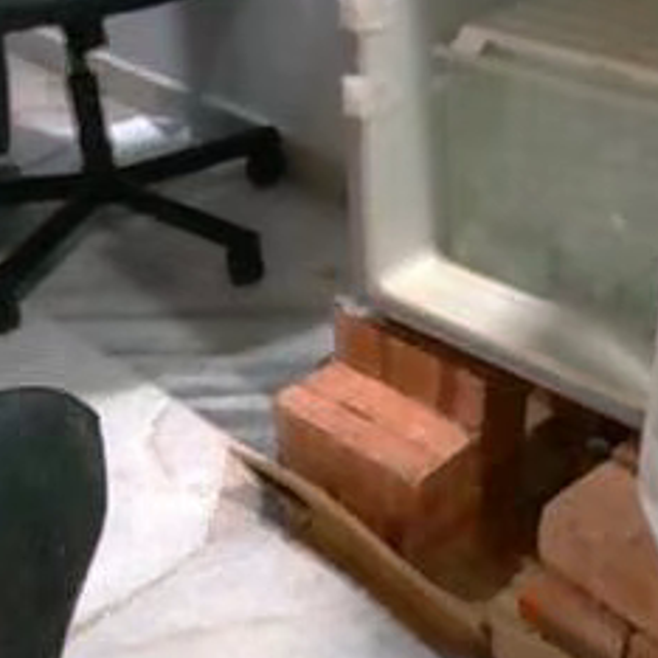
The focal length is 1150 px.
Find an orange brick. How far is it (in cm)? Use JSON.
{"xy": [589, 631], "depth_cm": 93.8}
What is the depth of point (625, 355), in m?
1.007
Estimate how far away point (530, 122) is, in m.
1.007
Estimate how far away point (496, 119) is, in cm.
103.1
